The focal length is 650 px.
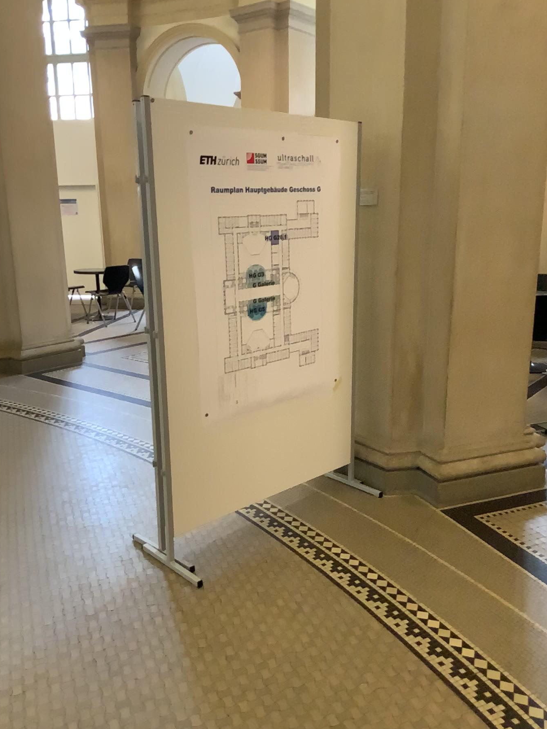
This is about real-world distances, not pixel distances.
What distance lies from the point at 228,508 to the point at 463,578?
111cm

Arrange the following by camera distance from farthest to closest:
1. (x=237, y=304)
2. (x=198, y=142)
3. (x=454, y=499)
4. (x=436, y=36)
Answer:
(x=454, y=499) > (x=436, y=36) > (x=237, y=304) > (x=198, y=142)

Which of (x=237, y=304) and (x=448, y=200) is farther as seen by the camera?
(x=448, y=200)

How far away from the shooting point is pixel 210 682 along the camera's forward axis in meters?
2.15

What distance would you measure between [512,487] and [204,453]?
175 centimetres

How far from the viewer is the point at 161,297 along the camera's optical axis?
8.64ft

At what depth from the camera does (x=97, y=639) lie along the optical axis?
237 centimetres

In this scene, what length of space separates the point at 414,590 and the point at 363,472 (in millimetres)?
1060

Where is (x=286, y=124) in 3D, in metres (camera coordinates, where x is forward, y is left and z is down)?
(2.92, -0.06, -1.08)

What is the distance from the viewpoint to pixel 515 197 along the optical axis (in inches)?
129

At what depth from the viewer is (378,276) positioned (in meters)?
3.46

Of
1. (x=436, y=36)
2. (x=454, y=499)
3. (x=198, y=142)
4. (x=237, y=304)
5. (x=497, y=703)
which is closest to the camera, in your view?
(x=497, y=703)

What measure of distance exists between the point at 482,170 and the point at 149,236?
1678mm

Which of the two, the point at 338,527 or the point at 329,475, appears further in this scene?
the point at 329,475

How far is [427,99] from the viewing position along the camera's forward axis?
3202 mm

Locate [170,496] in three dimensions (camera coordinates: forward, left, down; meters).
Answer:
(2.78, 0.44, 0.57)

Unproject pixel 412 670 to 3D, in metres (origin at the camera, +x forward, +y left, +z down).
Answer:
(2.19, -0.47, 1.04)

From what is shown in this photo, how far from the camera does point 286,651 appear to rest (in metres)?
2.29

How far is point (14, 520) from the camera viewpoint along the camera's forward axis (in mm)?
3321

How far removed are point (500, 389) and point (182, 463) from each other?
180 cm

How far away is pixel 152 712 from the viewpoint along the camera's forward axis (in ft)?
6.63

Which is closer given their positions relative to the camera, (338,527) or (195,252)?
(195,252)

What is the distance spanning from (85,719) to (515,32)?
11.0 ft
